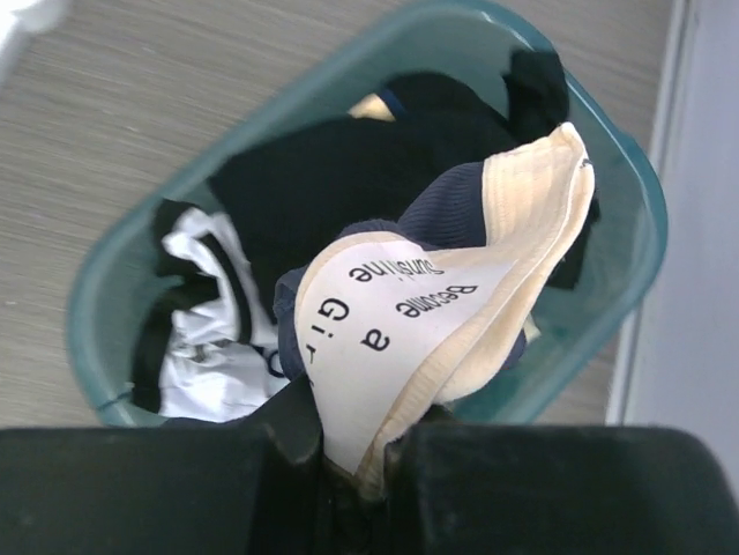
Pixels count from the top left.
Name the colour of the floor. The floor is greyish brown.
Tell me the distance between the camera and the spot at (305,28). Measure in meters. About 0.401 m from the camera.
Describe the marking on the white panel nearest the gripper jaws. It has black printed lettering that reads "Become a Sunshine Girl".
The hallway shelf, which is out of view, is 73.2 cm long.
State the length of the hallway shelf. 73.2 cm
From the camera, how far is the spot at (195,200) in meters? 0.289 m, roughly.
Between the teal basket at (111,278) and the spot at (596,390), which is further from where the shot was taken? My answer is the spot at (596,390).
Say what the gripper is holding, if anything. A cream and navy fabric item
